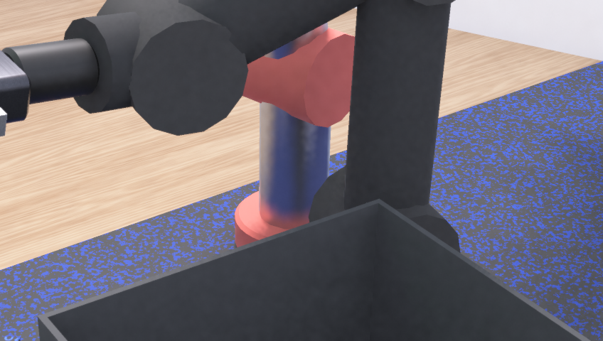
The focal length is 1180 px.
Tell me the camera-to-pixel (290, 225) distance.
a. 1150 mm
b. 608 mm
a
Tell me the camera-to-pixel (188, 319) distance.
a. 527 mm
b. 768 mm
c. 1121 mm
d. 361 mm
b
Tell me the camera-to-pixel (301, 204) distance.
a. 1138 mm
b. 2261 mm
a
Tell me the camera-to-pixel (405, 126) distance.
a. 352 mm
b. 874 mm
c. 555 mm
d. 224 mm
b
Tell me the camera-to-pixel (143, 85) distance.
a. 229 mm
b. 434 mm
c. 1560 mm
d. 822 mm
d
